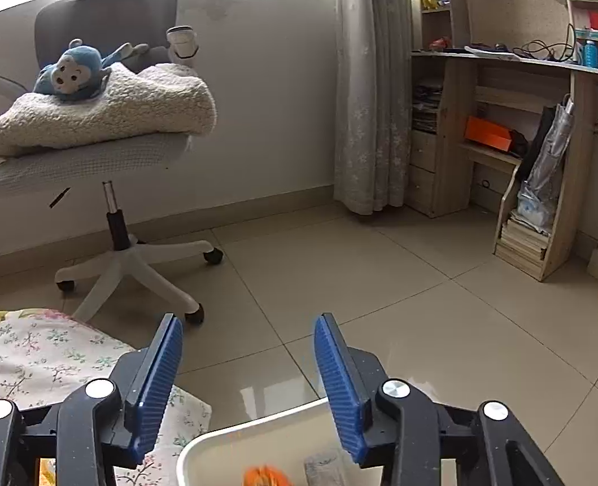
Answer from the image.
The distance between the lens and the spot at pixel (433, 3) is 135.2 cm.
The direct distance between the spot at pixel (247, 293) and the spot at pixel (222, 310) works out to 10.3 cm.
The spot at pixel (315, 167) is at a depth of 155.6 cm.
